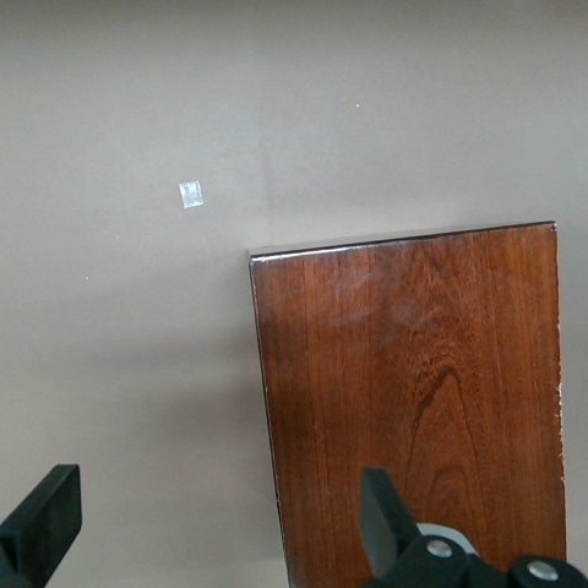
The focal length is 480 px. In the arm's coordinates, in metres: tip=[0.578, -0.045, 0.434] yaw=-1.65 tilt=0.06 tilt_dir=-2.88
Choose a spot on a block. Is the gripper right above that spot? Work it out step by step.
Block: at (409, 348)
Where the gripper would land: (235, 297)
Error right in the image ≈ 0.148 m
Error up in the image ≈ -0.017 m
Image right, in the arm's axes = (cos(yaw), sin(yaw)) = (cos(-1.65), sin(-1.65)) = (-0.079, -0.997)
Image up, in the arm's axes = (-sin(yaw), cos(yaw)) = (0.997, -0.079)
Move = error right × image right + error up × image up = 0.148 × (-0.079, -0.997) + (-0.017) × (0.997, -0.079) = (-0.029, -0.146) m
Target = tip + move = (0.578, -0.045) + (-0.029, -0.146) = (0.549, -0.191) m
Length of the move = √((-0.029)² + (-0.146)²) = 0.149 m
Lined up (within 0.02 m)? 0.149 ≥ 0.02, so no
